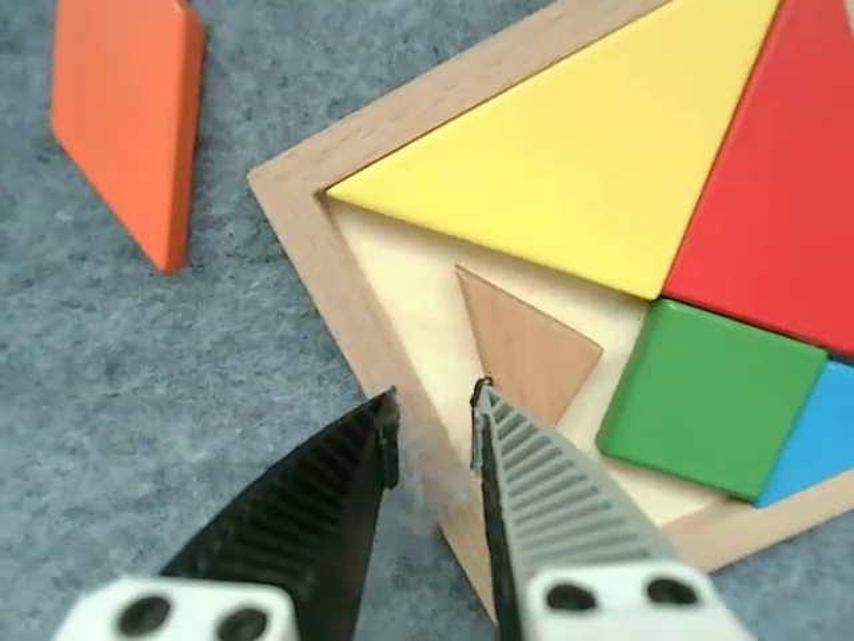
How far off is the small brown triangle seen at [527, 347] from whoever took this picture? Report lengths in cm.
13cm.
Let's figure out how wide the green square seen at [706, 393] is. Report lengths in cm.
Close to 4cm.
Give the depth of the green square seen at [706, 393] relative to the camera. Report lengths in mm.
124mm, roughly.
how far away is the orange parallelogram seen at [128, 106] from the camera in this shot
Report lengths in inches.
About 5in.
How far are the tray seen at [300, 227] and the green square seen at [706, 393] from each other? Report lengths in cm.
I'd say 9cm.
